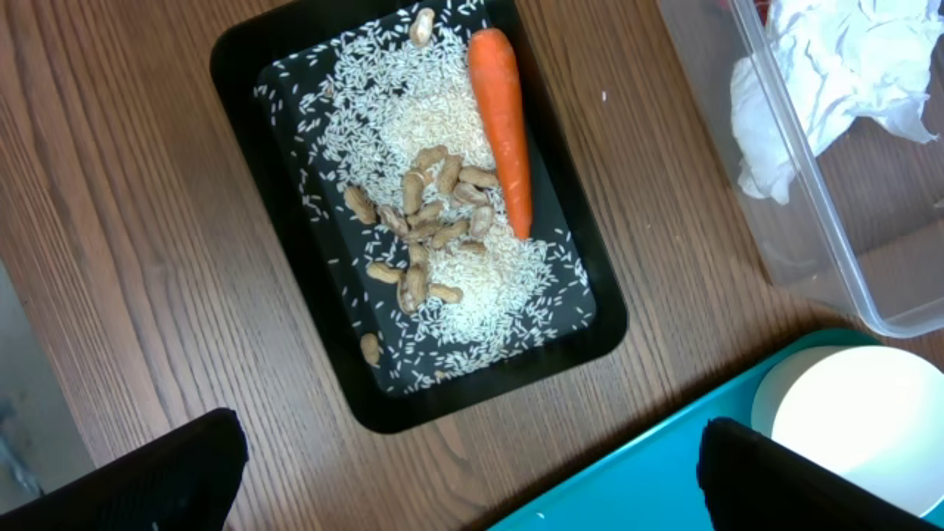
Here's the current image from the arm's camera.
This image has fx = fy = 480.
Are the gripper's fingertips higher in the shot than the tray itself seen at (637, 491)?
yes
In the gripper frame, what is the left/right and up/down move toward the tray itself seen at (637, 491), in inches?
right by 4.8 / down by 9.1
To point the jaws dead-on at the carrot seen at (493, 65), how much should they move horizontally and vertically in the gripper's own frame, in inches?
right by 0.5 / up by 2.1
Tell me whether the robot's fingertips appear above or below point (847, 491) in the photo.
above
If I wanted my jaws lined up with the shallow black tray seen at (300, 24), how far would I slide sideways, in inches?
left by 4.5
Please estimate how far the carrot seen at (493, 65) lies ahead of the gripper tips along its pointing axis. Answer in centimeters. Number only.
25.0
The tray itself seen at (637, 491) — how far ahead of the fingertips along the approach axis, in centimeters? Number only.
17.1
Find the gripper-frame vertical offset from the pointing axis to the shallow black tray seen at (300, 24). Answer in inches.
up by 3.1
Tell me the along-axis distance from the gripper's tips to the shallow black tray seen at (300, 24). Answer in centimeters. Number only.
28.0
